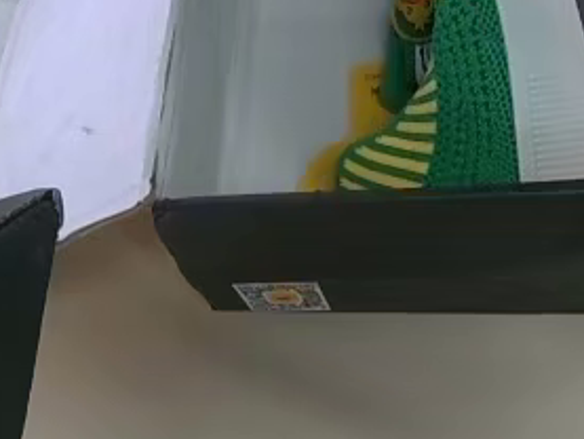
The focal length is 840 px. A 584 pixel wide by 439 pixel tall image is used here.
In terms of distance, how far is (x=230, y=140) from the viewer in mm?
270

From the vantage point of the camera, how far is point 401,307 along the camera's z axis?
0.24 meters

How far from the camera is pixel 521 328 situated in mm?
224

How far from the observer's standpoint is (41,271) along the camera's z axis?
0.309ft

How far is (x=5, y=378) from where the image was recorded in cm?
8.2

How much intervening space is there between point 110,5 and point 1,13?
76 mm

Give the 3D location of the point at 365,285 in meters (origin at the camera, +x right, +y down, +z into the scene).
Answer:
(0.020, 0.018, 0.229)

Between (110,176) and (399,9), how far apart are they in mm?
102

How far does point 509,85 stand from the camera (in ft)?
0.68

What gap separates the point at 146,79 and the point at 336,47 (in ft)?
0.26

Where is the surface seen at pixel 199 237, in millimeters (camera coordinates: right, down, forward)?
(-24, 4, 212)

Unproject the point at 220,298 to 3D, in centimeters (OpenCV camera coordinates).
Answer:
(-2.1, 2.3, 24.3)

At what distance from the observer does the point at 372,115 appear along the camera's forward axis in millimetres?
264

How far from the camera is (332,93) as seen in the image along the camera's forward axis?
0.27m

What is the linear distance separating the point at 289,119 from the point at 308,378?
8.7cm

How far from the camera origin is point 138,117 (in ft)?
0.71

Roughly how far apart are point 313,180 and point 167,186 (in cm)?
6.0
